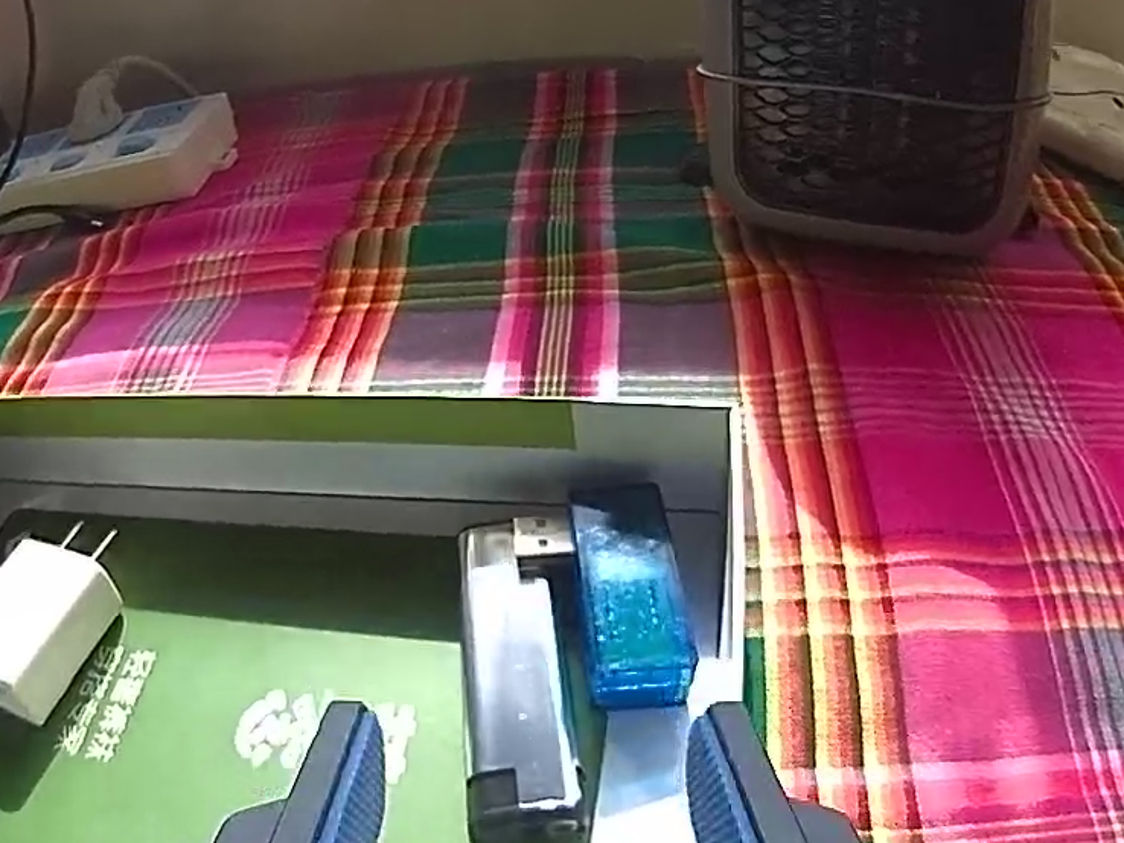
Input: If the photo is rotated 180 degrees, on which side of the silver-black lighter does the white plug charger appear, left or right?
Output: Right
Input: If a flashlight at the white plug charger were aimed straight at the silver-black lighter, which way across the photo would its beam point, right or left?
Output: Right
